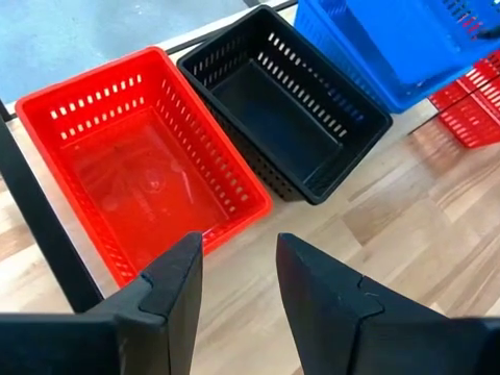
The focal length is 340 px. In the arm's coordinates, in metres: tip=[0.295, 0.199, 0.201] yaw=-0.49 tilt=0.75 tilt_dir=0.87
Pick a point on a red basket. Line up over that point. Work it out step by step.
Red basket: pixel (134, 166)
Going straight down, the gripper lands at: (182, 299)
Error right in the image: about -0.049 m
Error up in the image: about 0.104 m
Image right, in the arm's axes = (cos(yaw), sin(yaw)) = (cos(-0.49), sin(-0.49)) = (0.882, -0.471)
Image up, in the arm's axes = (-sin(yaw), cos(yaw)) = (0.471, 0.882)
Move = error right * image right + error up * image up = -0.049 * (0.882, -0.471) + 0.104 * (0.471, 0.882) = (0.006, 0.115) m
Target = tip + move = (0.295, 0.199) + (0.006, 0.115) = (0.301, 0.314) m
Length of the move = sqrt(0.006^2 + 0.115^2) = 0.115 m
Lined up before moving (within 0.02 m)? 0.115 >= 0.02, so no
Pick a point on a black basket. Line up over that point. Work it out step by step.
Black basket: pixel (284, 99)
Going straight down, the gripper lands at: (182, 299)
Error right in the image: about 0.093 m
Error up in the image: about 0.193 m
Image right, in the arm's axes = (cos(yaw), sin(yaw)) = (cos(-0.49), sin(-0.49)) = (0.882, -0.471)
Image up, in the arm's axes = (-sin(yaw), cos(yaw)) = (0.471, 0.882)
Move = error right * image right + error up * image up = 0.093 * (0.882, -0.471) + 0.193 * (0.471, 0.882) = (0.173, 0.126) m
Target = tip + move = (0.295, 0.199) + (0.173, 0.126) = (0.468, 0.325) m
Length of the move = sqrt(0.173^2 + 0.126^2) = 0.214 m
Lined up before moving (within 0.02 m)? 0.214 >= 0.02, so no
